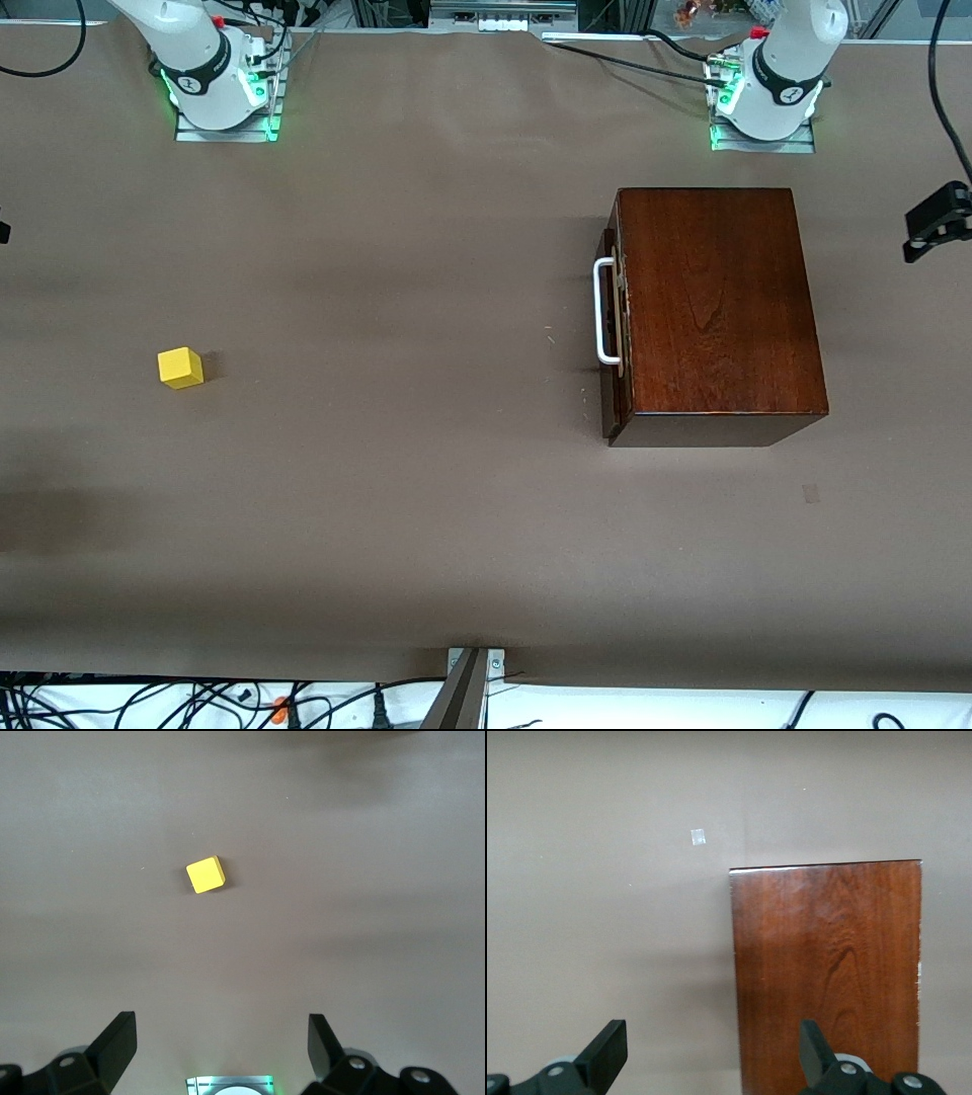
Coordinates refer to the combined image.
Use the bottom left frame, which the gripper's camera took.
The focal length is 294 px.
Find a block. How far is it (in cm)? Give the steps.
Pixel: (205, 874)
Endpoints: (190, 881), (223, 869)
Size in pixels = sqrt((223 - 190)^2 + (881 - 869)^2) = 35 px
Real size: about 5.8 cm
Depth = focal length * real size / size in pixels = 294 * 5.8 / 35 = 48.7 cm
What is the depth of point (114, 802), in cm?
50.6
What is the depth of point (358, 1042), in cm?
62.4
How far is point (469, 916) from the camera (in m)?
0.543
